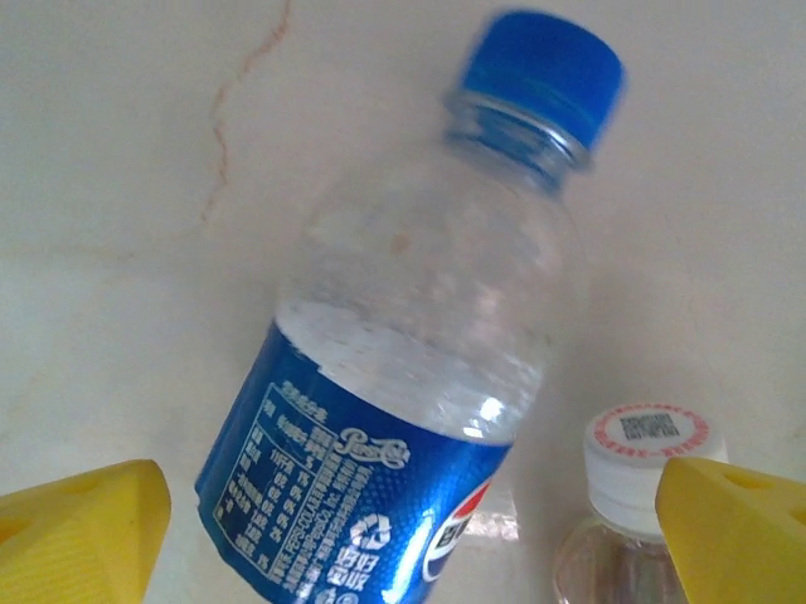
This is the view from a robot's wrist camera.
What is the Euclidean distance from the gripper fingertips to the white-capped bottle at pixel column 654, row 441, in metres? Roughly is fine. Return JSON. Answer: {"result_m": 0.06}
